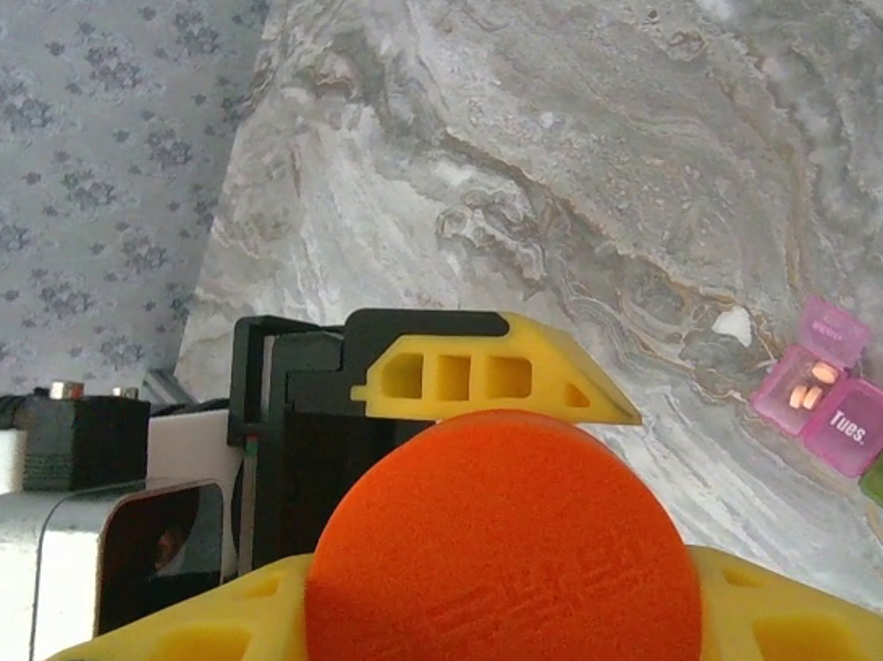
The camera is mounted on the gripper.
The gap from the gripper tips to the cap @ 503,592 is around 0.024 meters.
